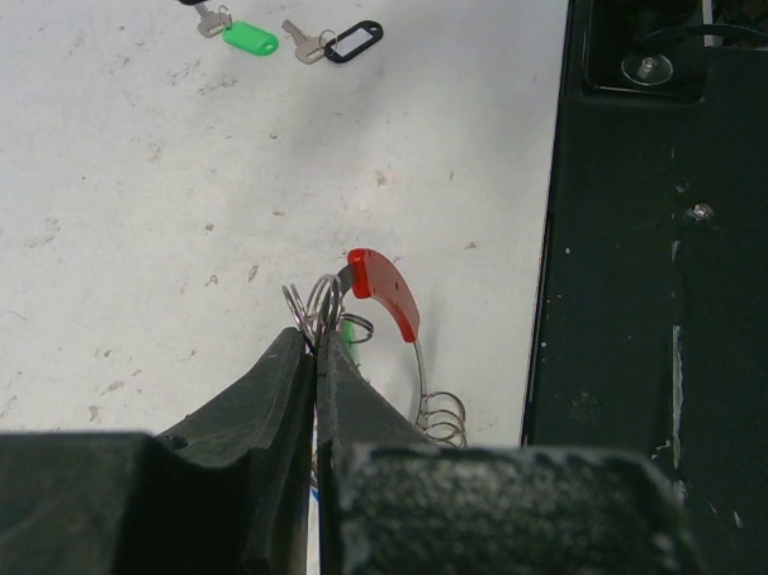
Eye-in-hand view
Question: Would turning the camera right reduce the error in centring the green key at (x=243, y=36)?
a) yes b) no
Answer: b

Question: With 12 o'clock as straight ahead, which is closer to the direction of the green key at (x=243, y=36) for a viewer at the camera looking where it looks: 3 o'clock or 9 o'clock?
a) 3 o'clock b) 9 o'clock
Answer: b

